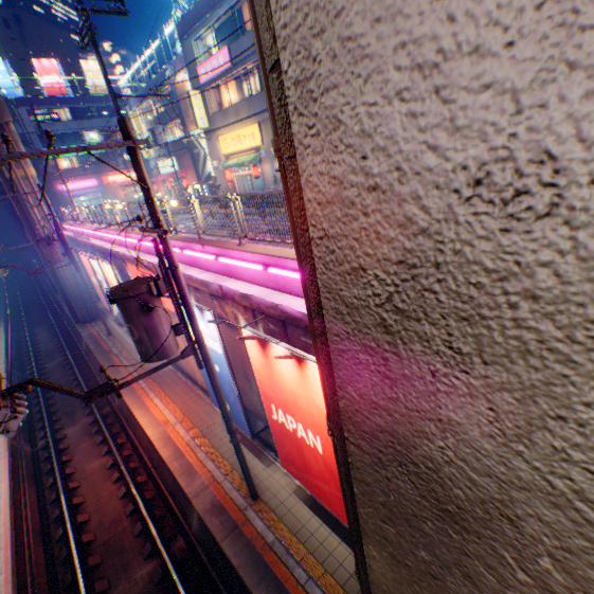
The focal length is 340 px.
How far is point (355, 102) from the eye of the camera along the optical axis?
979mm

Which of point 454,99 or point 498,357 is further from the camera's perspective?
point 498,357

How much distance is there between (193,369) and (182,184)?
33.0 metres

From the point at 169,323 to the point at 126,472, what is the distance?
30.8 ft

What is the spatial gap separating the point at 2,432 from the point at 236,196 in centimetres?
645

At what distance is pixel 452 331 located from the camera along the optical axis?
3.27 ft

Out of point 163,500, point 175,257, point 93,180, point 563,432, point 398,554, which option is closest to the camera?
point 563,432

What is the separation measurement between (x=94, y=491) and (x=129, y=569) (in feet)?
13.5

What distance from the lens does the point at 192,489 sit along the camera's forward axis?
420 inches

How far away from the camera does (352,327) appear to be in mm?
1358

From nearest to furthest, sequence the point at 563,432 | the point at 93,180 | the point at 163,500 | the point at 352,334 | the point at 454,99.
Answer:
the point at 454,99 < the point at 563,432 < the point at 352,334 < the point at 163,500 < the point at 93,180

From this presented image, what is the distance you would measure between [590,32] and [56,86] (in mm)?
67038

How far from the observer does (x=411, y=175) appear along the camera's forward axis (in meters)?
0.92

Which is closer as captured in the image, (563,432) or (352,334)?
(563,432)

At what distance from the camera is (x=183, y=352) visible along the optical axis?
7.79 metres

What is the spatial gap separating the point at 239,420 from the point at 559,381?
1075 cm

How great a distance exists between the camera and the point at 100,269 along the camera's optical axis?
20693 millimetres

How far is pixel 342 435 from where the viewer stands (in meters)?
2.57

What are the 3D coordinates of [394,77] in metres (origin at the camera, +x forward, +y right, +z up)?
(0.87, 0.25, 0.55)

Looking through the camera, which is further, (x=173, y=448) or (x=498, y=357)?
(x=173, y=448)

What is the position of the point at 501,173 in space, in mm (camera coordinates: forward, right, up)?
(751, 460, 276)

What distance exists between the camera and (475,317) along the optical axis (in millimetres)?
920

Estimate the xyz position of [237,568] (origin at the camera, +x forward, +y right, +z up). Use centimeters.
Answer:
(820, -146, -676)
